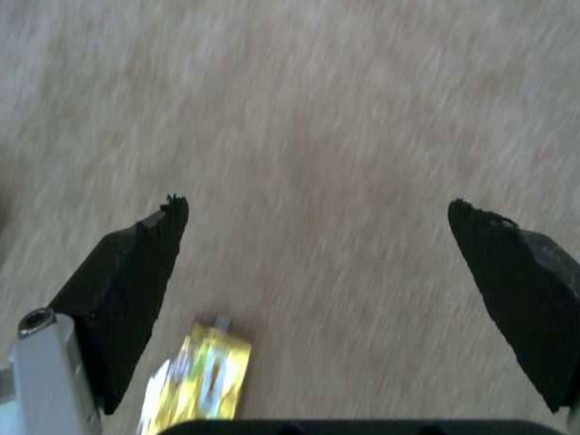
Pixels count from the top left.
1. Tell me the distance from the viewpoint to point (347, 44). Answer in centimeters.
29.5
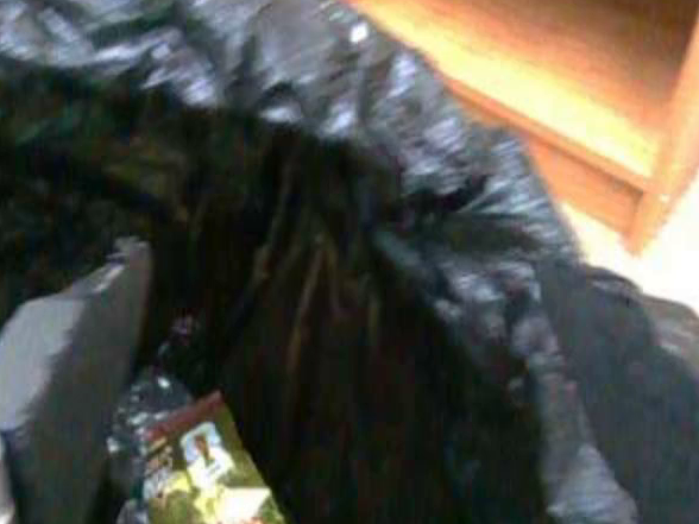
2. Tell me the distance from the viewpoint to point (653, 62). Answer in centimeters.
61.4
